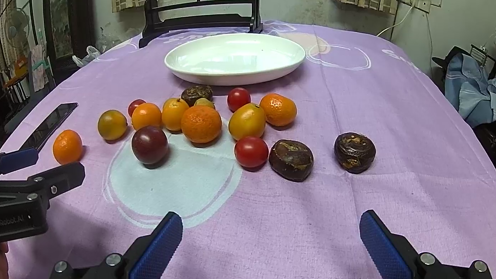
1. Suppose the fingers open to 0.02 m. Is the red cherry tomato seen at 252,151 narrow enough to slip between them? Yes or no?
no
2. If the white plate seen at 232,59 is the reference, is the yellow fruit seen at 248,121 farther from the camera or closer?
closer
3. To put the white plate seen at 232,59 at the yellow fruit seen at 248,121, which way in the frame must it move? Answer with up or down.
down
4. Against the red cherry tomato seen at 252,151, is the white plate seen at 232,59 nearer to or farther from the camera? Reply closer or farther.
farther
